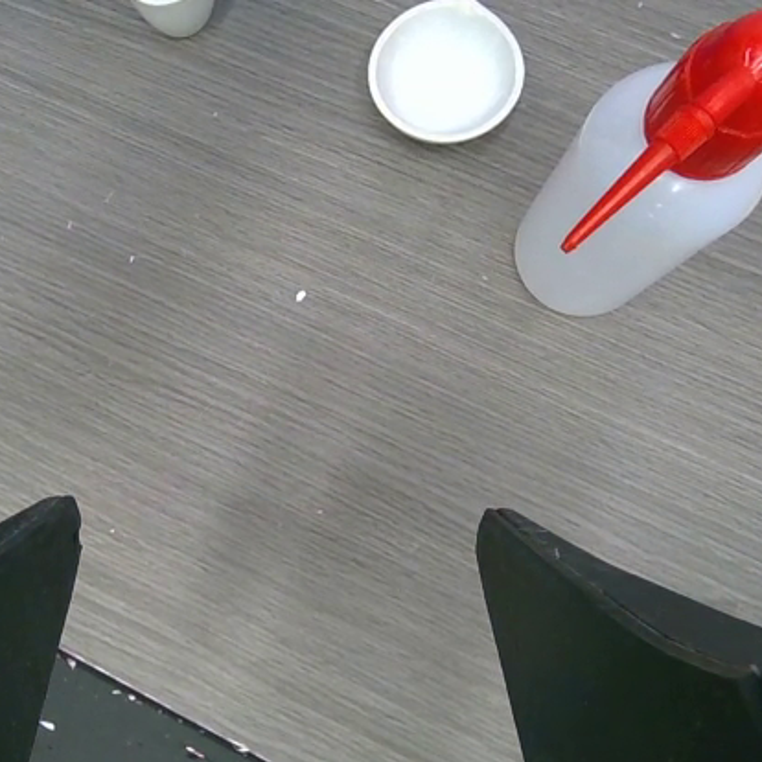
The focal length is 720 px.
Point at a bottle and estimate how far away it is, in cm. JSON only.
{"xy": [646, 170], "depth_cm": 18.0}
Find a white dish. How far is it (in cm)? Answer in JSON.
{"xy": [446, 72], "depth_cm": 31.6}
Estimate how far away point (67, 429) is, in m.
0.329
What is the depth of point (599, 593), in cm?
9.6
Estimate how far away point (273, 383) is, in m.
0.323
